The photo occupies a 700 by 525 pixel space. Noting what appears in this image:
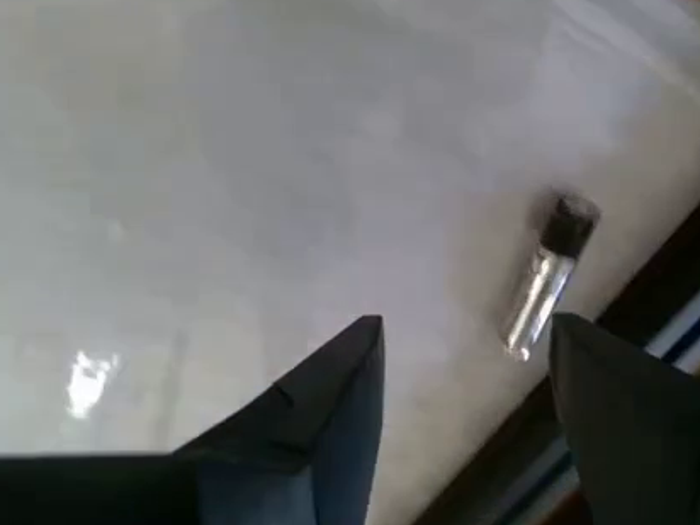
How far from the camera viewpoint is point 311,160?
116 millimetres

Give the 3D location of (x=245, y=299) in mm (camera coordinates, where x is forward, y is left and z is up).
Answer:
(135, 24, -9)

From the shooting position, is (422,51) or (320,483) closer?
(320,483)

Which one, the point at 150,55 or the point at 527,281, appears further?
the point at 527,281

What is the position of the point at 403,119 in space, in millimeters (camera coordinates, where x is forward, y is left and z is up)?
(113, -11, 29)

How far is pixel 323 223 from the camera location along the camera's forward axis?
0.409ft

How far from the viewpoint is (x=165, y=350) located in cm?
14.1

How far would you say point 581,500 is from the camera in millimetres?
182

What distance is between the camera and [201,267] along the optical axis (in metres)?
0.13

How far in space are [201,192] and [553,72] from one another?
0.253 ft

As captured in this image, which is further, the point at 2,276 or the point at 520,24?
the point at 2,276

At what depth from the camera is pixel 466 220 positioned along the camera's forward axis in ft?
0.42

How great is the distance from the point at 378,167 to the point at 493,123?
1.04 inches

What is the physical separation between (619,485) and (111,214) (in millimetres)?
106

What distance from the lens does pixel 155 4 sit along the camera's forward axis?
0.10m

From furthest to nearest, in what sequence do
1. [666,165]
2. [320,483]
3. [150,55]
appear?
[666,165], [150,55], [320,483]

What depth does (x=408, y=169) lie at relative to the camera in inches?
4.68

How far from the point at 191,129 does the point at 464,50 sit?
0.06m

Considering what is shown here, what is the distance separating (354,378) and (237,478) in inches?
1.48

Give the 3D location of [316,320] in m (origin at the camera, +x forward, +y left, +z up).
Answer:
(0.140, 0.008, -0.014)

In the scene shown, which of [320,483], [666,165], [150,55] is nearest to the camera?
[320,483]

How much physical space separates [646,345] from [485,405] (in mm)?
50

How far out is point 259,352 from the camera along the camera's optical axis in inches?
5.68
